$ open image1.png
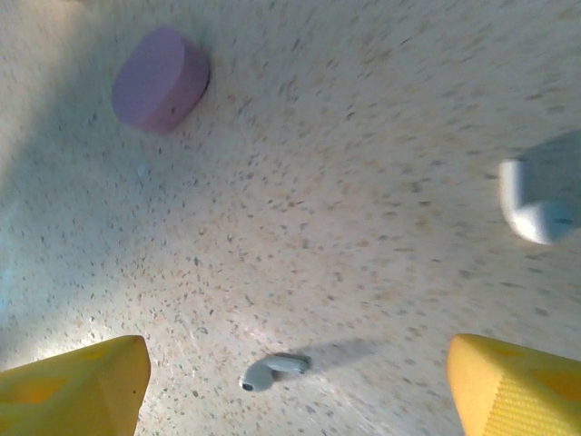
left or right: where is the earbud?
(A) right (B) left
(A) right

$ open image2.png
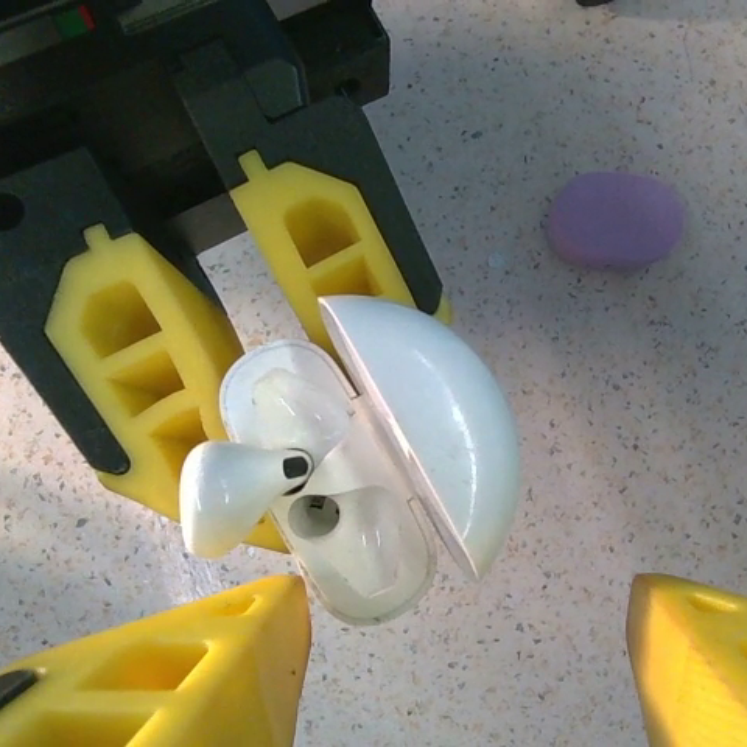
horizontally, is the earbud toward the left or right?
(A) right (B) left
(B) left

